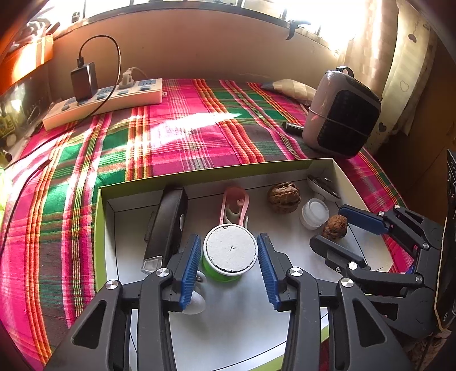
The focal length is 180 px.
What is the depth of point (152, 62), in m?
0.325
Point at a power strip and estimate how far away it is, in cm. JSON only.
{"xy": [146, 92], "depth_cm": 23.1}
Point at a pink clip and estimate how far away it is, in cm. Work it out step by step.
Location: (235, 204)
Endpoints: (222, 205), (247, 208)
Size in pixels = sqrt((247 - 222)^2 + (208 - 205)^2) = 25 px
Real size ≈ 2.0 cm
Distance from the camera = focal length * real size / size in pixels = 180 * 2.0 / 25 = 14.4 cm
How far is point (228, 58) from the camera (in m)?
0.376
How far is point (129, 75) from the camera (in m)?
0.228
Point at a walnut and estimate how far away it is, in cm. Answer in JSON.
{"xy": [284, 196], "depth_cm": 14.5}
